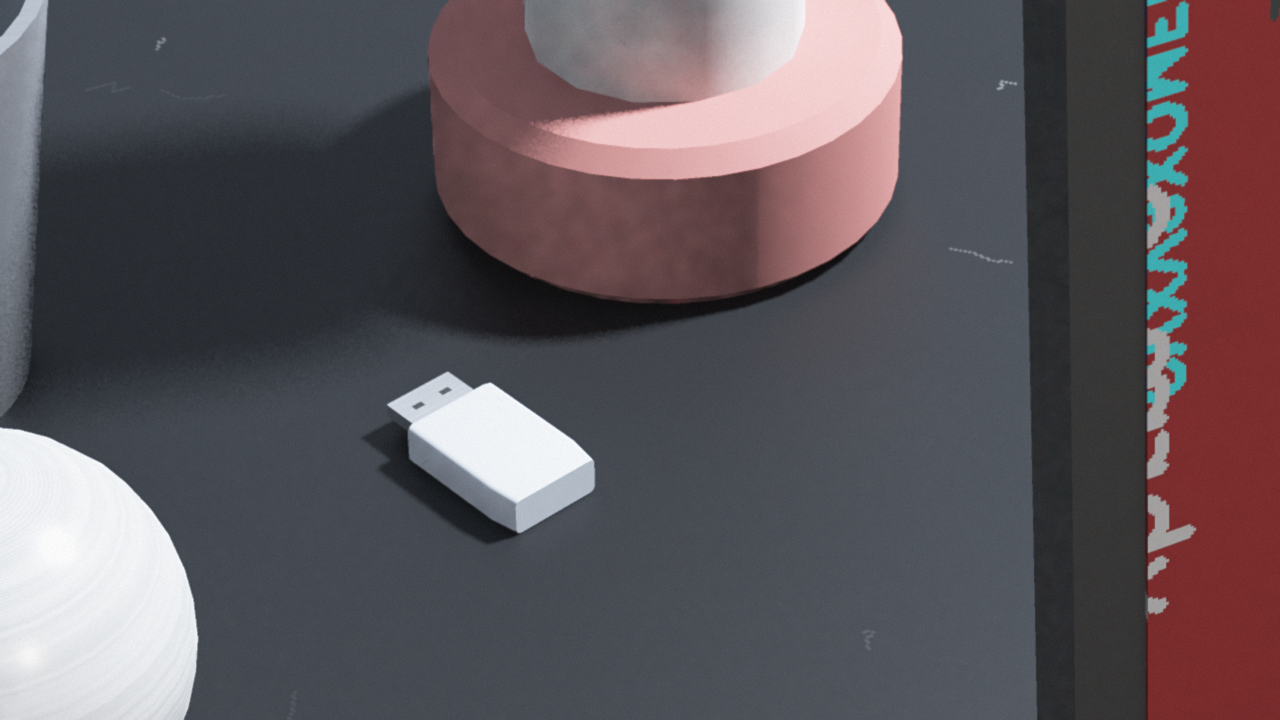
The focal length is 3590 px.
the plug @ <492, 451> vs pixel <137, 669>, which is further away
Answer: Looking at the plug @ <492, 451> and pixel <137, 669>, the one further back is the plug @ <492, 451>.
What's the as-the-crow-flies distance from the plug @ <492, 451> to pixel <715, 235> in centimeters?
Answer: distance from the plug @ <492, 451> to pixel <715, 235> is roughly 6.5 centimetres
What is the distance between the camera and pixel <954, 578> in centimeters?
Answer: The distance between the lens and pixel <954, 578> is 60.8 centimetres.
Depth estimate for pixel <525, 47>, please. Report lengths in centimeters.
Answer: Relative to the camera, pixel <525, 47> sits at a depth of 67.7 centimetres.
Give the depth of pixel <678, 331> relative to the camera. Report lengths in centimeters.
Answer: The range from the camera to pixel <678, 331> is 66.4 centimetres.
